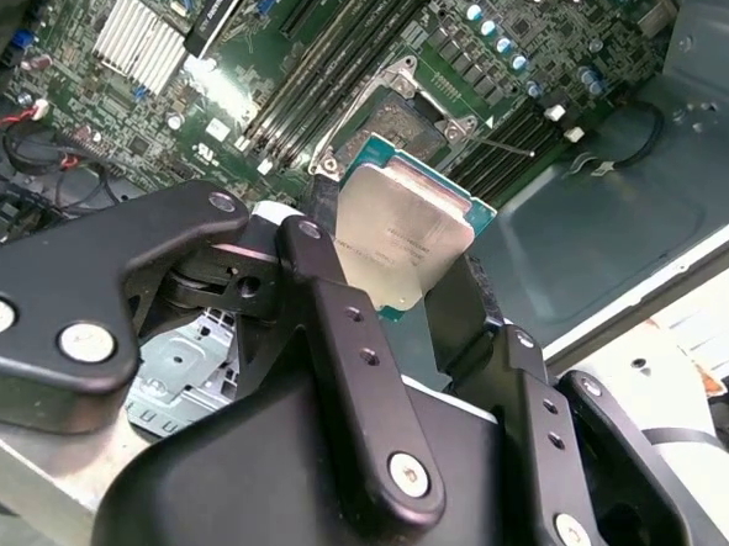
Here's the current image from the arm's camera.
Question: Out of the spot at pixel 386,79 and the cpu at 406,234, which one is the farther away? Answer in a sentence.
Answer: It's the spot at pixel 386,79.

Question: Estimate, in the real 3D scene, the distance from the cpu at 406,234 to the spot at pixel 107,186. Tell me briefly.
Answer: About 293 millimeters, straight-line.

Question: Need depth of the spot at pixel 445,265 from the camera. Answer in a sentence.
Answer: The spot at pixel 445,265 sits about 151 millimeters away.

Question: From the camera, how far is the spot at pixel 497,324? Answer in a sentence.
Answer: It's about 127 millimeters away.

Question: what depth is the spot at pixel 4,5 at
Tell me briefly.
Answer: Somewhere near 244 millimeters.

